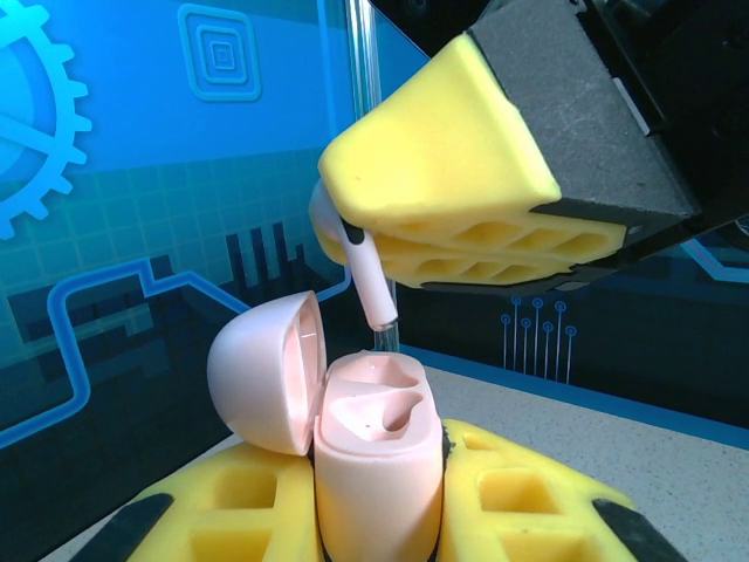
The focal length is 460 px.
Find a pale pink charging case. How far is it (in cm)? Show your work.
Position in the image: (368, 410)
Endpoints: (256, 308), (436, 538)
Size in pixels = sqrt((436 - 256)^2 + (538 - 308)^2) = 292 px
Actual size: about 4.5 cm
Depth = focal length * actual size / size in pixels = 460 * 4.5 / 292 = 7.1 cm
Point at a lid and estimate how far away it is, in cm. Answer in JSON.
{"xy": [266, 357], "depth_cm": 6.6}
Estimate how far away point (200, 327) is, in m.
0.633
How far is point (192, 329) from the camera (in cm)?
62.2
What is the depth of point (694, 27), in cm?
9.5
